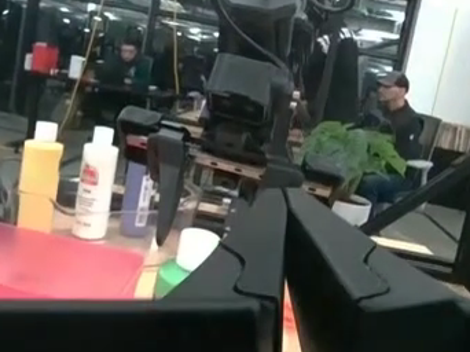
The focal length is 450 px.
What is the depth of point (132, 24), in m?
4.368
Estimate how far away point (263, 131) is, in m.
0.350
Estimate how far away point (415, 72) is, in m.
4.061
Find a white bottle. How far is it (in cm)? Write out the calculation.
Location: (99, 151)
Edge pixels: (80, 180), (112, 185)
Size in the image = √((112 − 80)² + (185 − 180)²) = 32 px
Actual size ≈ 4.7 cm
Depth = focal length × actual size ÷ size in the image = 450 × 4.7 ÷ 32 = 66.1 cm
